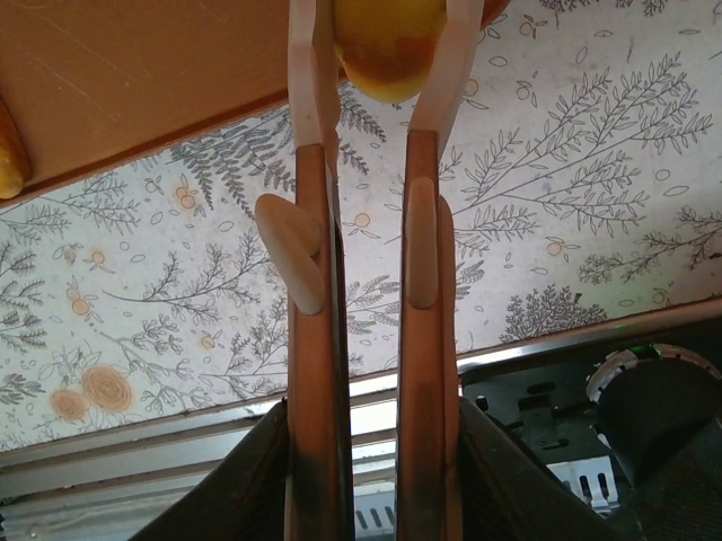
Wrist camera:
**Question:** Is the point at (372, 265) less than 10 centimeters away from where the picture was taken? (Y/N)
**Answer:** N

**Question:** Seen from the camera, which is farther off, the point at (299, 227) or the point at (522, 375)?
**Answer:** point at (522, 375)

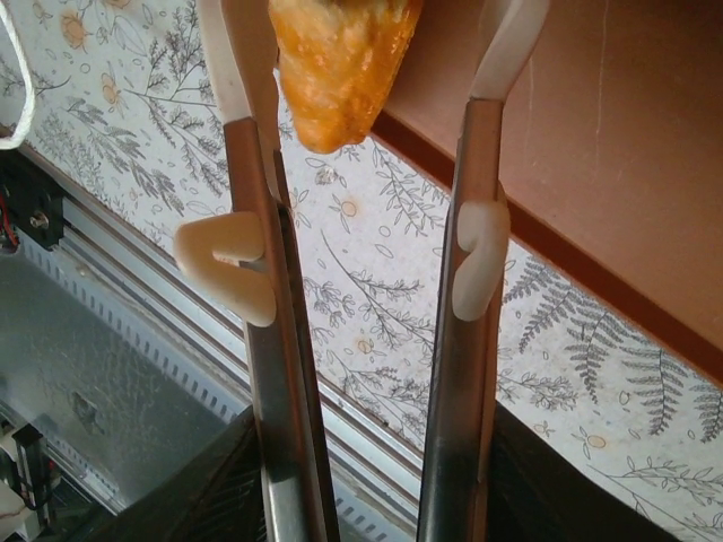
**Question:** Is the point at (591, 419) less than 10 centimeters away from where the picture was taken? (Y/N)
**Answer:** N

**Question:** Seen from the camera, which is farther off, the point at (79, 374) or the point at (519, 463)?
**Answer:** point at (79, 374)

